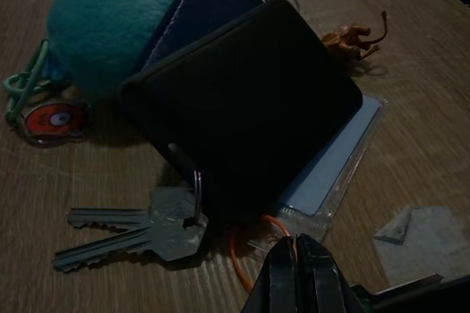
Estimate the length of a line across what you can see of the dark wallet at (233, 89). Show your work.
True span ~ 7.0 cm
Opposite edges: (196, 41), (299, 173)
Span in the image = sqrt((299 - 196)**2 + (173 - 41)**2) = 167 px
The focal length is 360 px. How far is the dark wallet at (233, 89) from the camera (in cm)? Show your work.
Distance = focal length * true span / span in the image = 360 * 7.0 / 167 = 15.1 cm
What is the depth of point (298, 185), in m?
0.154
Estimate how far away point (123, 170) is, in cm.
16.1
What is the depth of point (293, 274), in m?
0.089
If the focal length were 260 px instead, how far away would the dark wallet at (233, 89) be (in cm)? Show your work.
Distance = focal length * true span / span in the image = 260 * 7.0 / 167 = 10.9 cm
